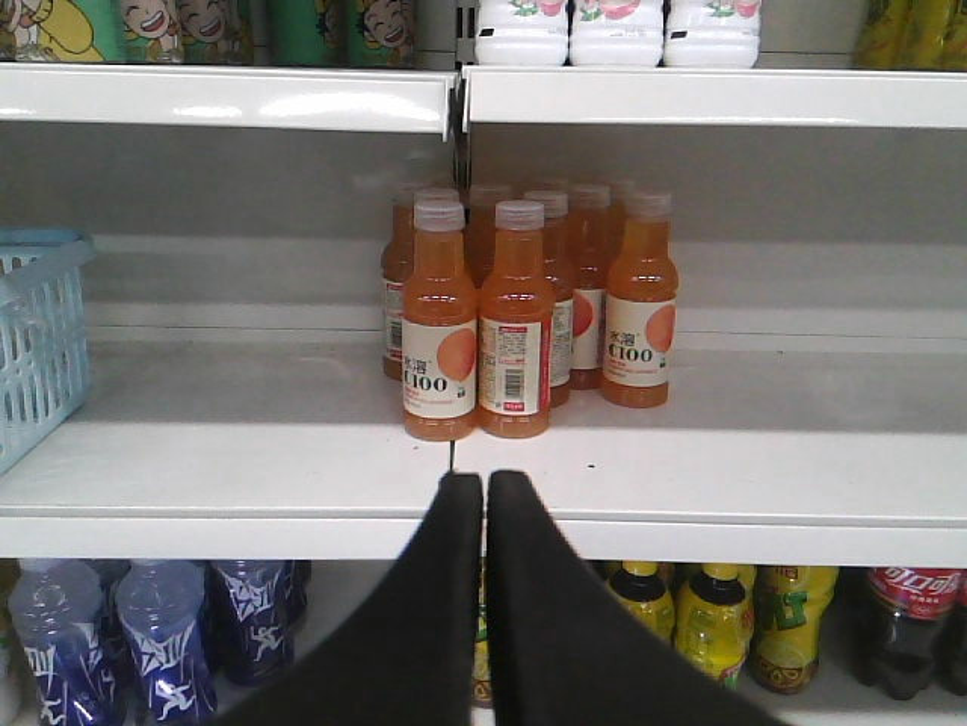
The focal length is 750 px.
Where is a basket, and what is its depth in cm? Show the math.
Location: (46, 377)
Endpoints: (46, 230), (46, 434)
Span in pixels = 434 − 230 = 204 px
Physical span ≈ 18.0 cm
Depth = focal length × physical span / span in pixels = 750 × 18.0 / 204 = 66.2 cm
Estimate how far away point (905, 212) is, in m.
0.806
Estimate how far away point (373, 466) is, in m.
0.590
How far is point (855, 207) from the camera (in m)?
0.805
